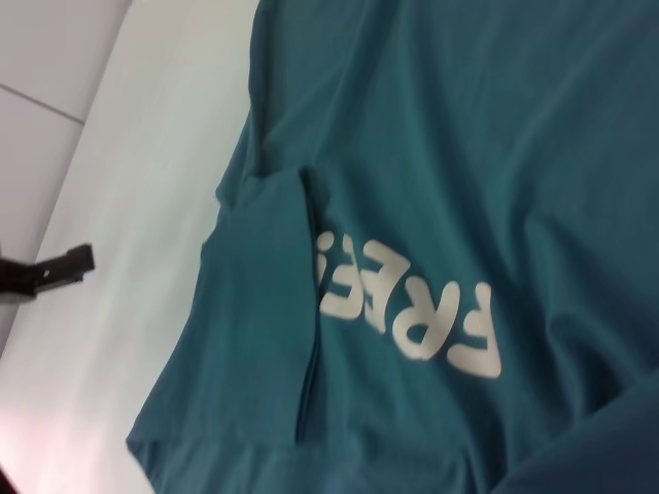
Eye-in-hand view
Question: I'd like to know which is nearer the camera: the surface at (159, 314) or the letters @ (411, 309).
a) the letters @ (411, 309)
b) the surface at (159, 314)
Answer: a

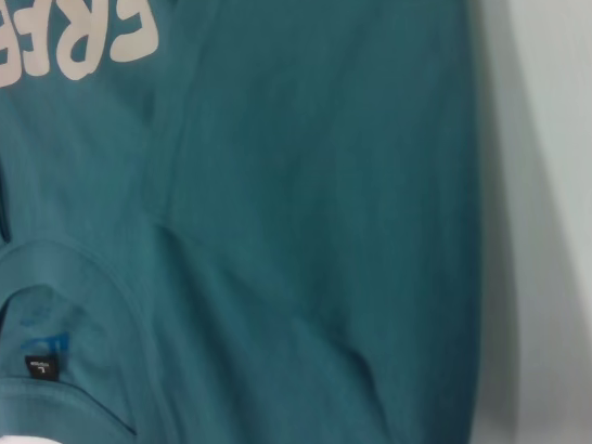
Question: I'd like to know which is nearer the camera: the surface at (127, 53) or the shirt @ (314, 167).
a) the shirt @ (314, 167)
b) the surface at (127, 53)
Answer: a

